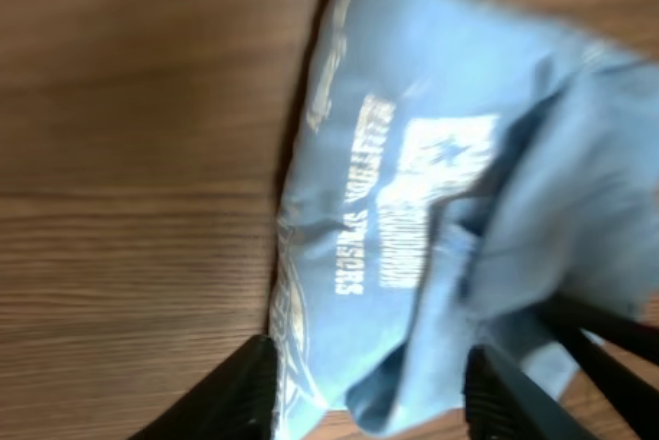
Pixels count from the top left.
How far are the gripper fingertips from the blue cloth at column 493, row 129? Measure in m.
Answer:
0.146
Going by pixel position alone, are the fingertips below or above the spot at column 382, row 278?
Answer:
below
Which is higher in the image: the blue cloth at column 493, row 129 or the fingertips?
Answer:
the blue cloth at column 493, row 129
